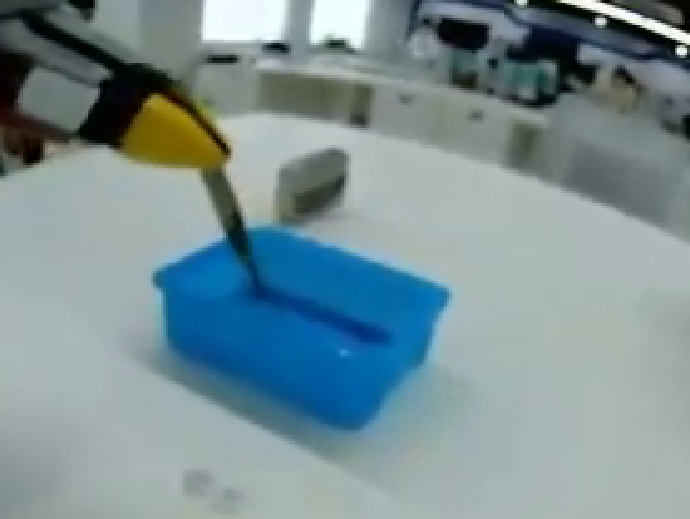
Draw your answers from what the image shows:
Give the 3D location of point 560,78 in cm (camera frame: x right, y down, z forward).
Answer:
(203.7, -190.3, 474.7)

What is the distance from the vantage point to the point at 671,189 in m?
1.323

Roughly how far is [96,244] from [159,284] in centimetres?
22.1

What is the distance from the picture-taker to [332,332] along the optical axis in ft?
1.298

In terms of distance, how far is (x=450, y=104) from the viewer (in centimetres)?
262.9

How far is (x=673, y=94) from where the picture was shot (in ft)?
14.419

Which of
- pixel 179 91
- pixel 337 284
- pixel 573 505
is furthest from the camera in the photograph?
pixel 337 284

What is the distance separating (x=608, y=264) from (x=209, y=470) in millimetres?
601

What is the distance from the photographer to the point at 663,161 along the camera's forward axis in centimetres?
134.4

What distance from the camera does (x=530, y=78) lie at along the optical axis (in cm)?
481.9

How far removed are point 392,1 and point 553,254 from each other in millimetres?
5438

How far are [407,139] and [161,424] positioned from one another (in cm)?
260.1

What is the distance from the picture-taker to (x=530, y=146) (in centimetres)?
252.5

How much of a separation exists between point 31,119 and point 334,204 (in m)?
0.479

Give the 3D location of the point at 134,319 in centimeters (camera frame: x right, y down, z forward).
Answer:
(-16.2, 4.0, 38.7)

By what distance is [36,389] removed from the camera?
29.8 cm

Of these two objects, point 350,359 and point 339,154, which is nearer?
point 350,359

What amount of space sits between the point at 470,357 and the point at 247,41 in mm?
4952

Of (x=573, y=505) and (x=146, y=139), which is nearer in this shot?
(x=146, y=139)

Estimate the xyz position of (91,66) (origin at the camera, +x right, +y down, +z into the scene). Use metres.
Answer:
(-0.105, -0.090, 0.201)

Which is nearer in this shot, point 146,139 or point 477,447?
point 146,139

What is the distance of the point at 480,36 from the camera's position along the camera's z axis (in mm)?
4982

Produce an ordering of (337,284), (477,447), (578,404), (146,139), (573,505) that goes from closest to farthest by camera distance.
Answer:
(146,139), (573,505), (477,447), (578,404), (337,284)
